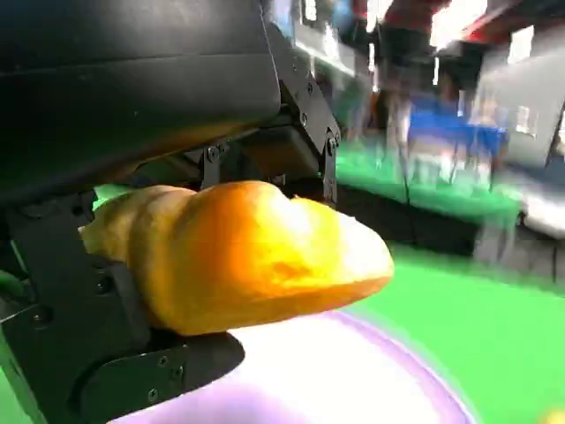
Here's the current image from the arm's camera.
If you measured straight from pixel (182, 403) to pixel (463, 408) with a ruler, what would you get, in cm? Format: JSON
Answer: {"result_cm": 15.9}
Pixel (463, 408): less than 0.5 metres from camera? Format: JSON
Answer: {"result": true}
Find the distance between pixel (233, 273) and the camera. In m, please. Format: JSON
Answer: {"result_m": 0.085}
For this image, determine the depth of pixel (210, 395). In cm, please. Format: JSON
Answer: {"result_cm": 18.7}
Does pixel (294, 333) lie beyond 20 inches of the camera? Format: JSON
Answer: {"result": false}
